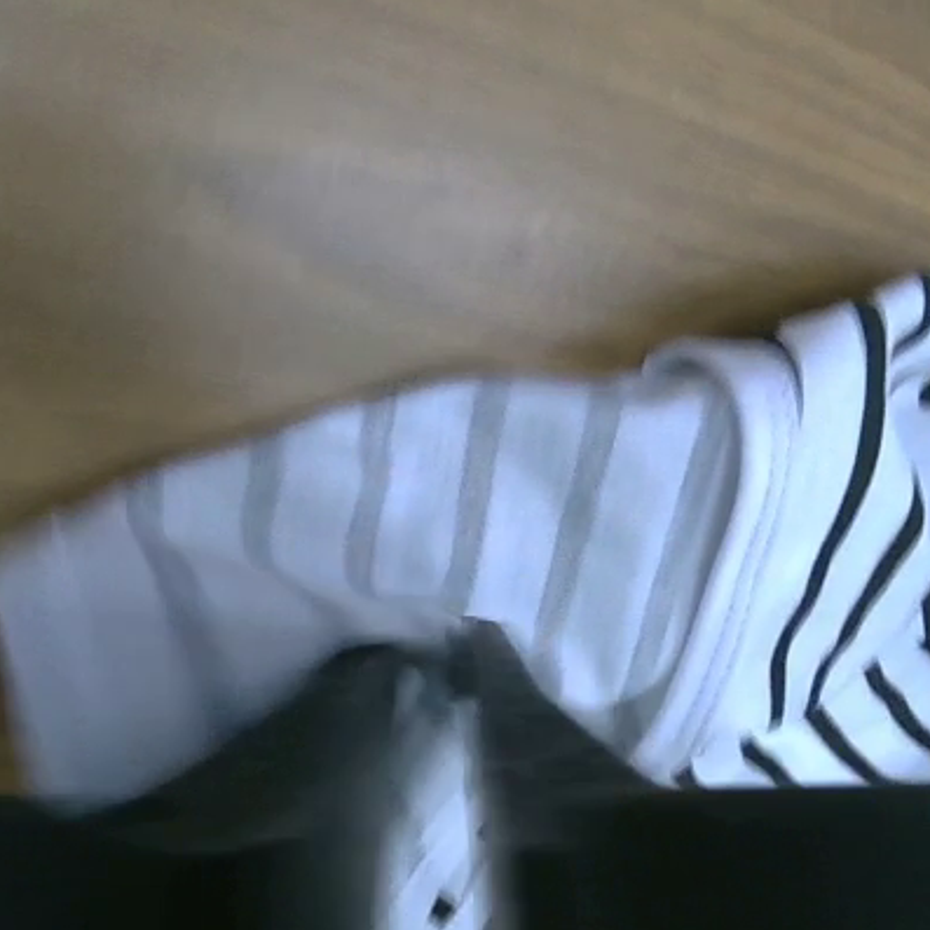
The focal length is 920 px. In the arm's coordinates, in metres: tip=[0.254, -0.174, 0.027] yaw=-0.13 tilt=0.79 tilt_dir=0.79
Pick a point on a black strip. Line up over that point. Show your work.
Black strip: at (872, 329)
Where the gripper would land: (417, 623)
Gap right in the picture ≈ 0.089 m
Gap up in the picture ≈ 0.045 m
Picture right, in the arm's axes = (cos(yaw), sin(yaw)) = (cos(-0.13), sin(-0.13)) = (0.992, -0.130)
Picture up, in the arm's axes = (-sin(yaw), cos(yaw)) = (0.130, 0.992)
Move = gap right × picture right + gap up × picture up = 0.089 × (0.992, -0.130) + 0.045 × (0.130, 0.992) = (0.094, 0.033) m
Target = tip + move = (0.254, -0.174) + (0.094, 0.033) = (0.348, -0.141) m
Distance to move = √(0.094² + 0.033²) = 0.100 m
Lined up already (within 0.02 m)? 0.100 ≥ 0.02, so no
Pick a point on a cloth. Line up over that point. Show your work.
Cloth: at (889, 539)
Where the gripper would land: (417, 623)
Gap right in the picture ≈ 0.099 m
Gap up in the picture ≈ 0.003 m
Picture right, in the arm's axes = (cos(yaw), sin(yaw)) = (cos(-0.13), sin(-0.13)) = (0.992, -0.130)
Picture up, in the arm's axes = (-sin(yaw), cos(yaw)) = (0.130, 0.992)
Move = gap right × picture right + gap up × picture up = 0.099 × (0.992, -0.130) + 0.003 × (0.130, 0.992) = (0.099, -0.010) m
Target = tip + move = (0.254, -0.174) + (0.099, -0.010) = (0.353, -0.184) m
Distance to move = √(0.099² + (-0.010)²) = 0.100 m
Lined up already (within 0.02 m)? 0.100 ≥ 0.02, so no
